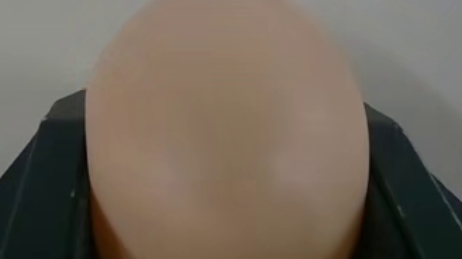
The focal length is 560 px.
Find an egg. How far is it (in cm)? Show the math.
Location: (227, 117)
Endpoints: (88, 155), (368, 155)
Size in the image = 368 - 88 = 280 px
Real size ≈ 3.4 cm
Depth = focal length × real size / size in the image = 560 × 3.4 / 280 = 6.8 cm
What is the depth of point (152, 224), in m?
0.064
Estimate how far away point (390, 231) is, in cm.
6.1
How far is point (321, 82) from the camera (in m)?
0.069
